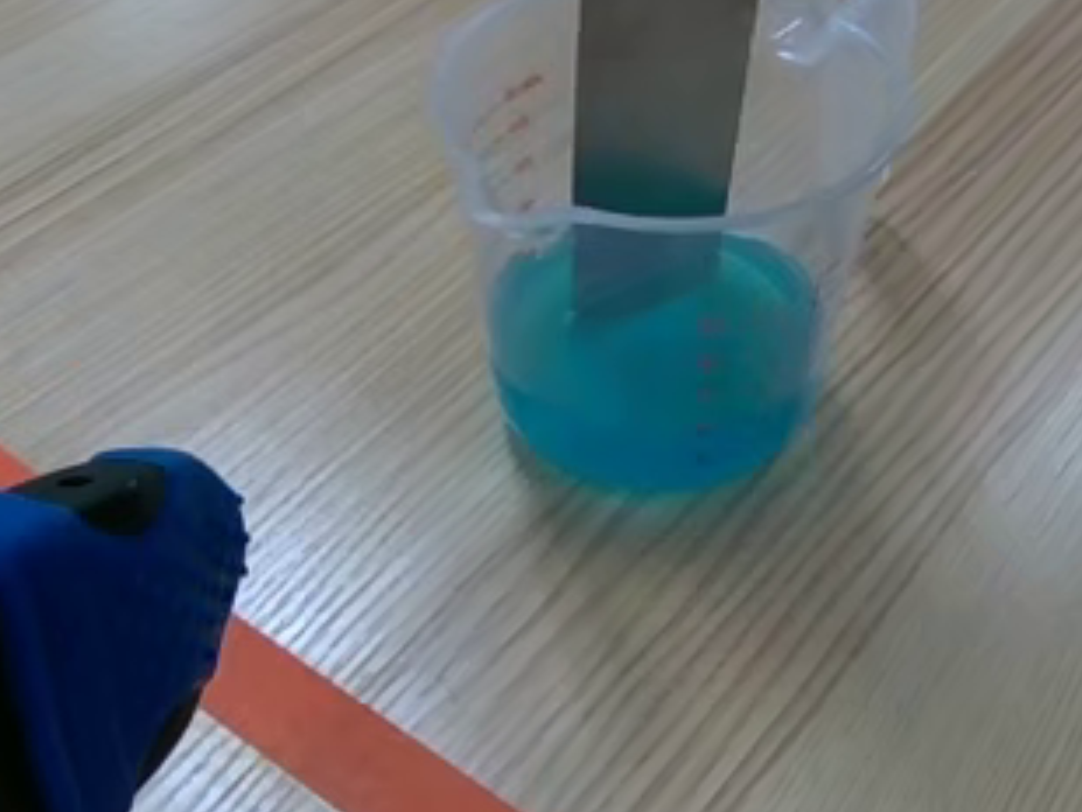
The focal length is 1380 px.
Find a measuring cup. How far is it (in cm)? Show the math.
Position in the image: (667, 390)
Edge pixels: (477, 255), (865, 201)
Size in the image = √((865 - 477)² + (255 - 201)²) = 392 px
Physical size ≈ 7.5 cm
Depth = focal length · physical size / size in the image = 1380 · 7.5 / 392 = 26.4 cm
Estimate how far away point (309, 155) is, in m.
0.392
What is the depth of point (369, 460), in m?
0.314
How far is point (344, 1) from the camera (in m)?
0.450
